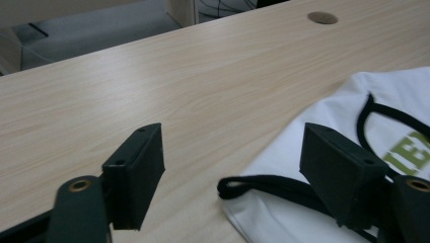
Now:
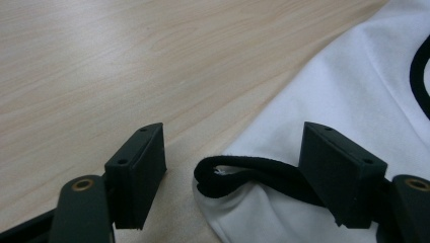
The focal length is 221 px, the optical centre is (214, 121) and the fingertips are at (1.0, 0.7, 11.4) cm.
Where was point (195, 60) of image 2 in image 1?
[220, 118]
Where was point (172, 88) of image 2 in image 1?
[206, 136]
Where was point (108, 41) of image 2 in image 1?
[162, 103]
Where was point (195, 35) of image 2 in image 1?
[220, 101]
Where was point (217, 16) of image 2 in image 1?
[235, 88]
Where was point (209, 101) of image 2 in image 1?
[230, 145]
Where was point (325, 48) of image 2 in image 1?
[303, 112]
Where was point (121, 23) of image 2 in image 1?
[171, 92]
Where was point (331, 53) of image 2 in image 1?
[305, 116]
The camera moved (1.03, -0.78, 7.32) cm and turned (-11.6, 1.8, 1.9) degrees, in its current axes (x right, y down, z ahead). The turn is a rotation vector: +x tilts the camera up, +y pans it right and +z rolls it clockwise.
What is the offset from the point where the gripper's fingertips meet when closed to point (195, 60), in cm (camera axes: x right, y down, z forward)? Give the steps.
Same point in image 1: (220, 118)
Lens distortion: small
With the camera's turn undone = (220, 118) rotated by (11.6, -1.8, -1.9) degrees = (212, 72)
Disparity in x = 212 - 195 = 17 px
Pixels from centre = 212 - 214 = -2 px
Depth = (focal length * move right - pixels from centre * move ahead) / disparity = (221 * 1.03 - (-2) * 7.32) / 17 = (227.63 - (-14.64)) / 17 = 242.27 / 17 = 14.3 cm
Right of the camera = (x - centre x) * depth / focal length = (195 - 214) * 14.3 / 221 = -1.2 cm
Down from the camera = (y - centre y) * depth / focal length = (60 - 121) * 14.3 / 221 = -3.9 cm
Offset = (right, down, depth) - fingertips = (-1.2, -3.9, 14.3) - (1.0, 0.7, 11.4) = (-2.2, -4.6, 2.9) cm
Is that point where the fingertips would close? no
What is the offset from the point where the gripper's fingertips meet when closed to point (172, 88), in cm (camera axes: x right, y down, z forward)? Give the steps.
Same point in image 1: (206, 136)
Lens distortion: small
With the camera's turn undone = (206, 136) rotated by (11.6, -1.8, -1.9) degrees = (199, 91)
Disparity in x = 199 - 172 = 27 px
Pixels from centre = 199 - 214 = -15 px
Depth = (focal length * move right - pixels from centre * move ahead) / disparity = (221 * 1.03 - (-15) * 7.32) / 27 = (227.63 - (-109.8)) / 27 = 337.43 / 27 = 12.5 cm
Right of the camera = (x - centre x) * depth / focal length = (172 - 214) * 12.5 / 221 = -2.4 cm
Down from the camera = (y - centre y) * depth / focal length = (88 - 121) * 12.5 / 221 = -1.9 cm
Offset = (right, down, depth) - fingertips = (-2.4, -1.9, 12.5) - (1.0, 0.7, 11.4) = (-3.4, -2.6, 1.1) cm
Is that point where the fingertips would close? no
